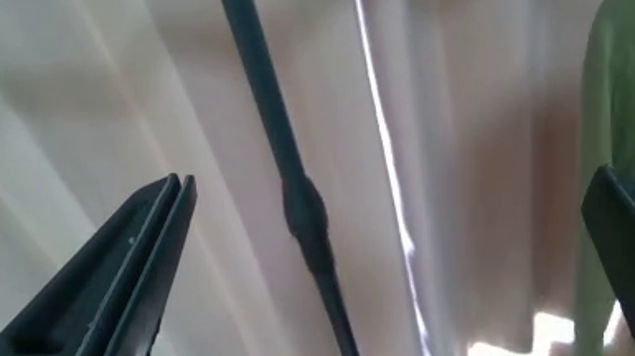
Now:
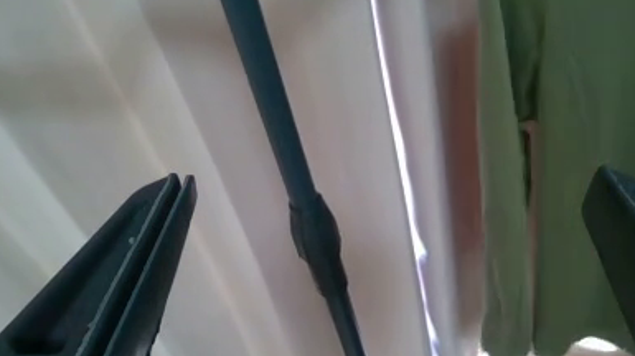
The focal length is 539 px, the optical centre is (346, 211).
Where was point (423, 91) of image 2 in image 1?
[407, 95]
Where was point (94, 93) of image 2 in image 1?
[108, 96]
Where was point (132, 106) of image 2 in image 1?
[142, 108]
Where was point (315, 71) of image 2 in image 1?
[309, 77]
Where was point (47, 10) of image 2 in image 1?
[67, 22]
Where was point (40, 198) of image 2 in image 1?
[55, 194]
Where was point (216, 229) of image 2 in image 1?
[217, 224]
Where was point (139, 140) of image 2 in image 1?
[147, 140]
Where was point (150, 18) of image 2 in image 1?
[160, 29]
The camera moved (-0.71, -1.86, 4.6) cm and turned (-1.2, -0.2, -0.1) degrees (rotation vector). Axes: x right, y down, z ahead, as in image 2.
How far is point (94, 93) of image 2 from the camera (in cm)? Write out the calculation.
In image 1: (108, 96)
Lens distortion: small
With the camera's turn undone = (108, 96) rotated by (1.2, 0.2, 0.1) degrees = (109, 84)
Shift in x = 109 − 94 = 15 px
Pixels from centre = 109 − 346 = -237 px
Depth = (focal length × move right − pixels from centre × move ahead) ÷ shift = (539 × (-0.71) − (-237) × 4.6) ÷ 15 = (-382.69 − (-1090.2)) ÷ 15 = 707.51 ÷ 15 = 47.2 cm
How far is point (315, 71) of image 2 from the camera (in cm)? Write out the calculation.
In image 1: (309, 77)
Lens distortion: small
With the camera's turn undone = (309, 77) rotated by (1.2, 0.2, 0.1) degrees = (311, 65)
Shift in y = 65 − 71 = -6 px, too small to triangulate
Estimated depth ≈ 50.7 cm
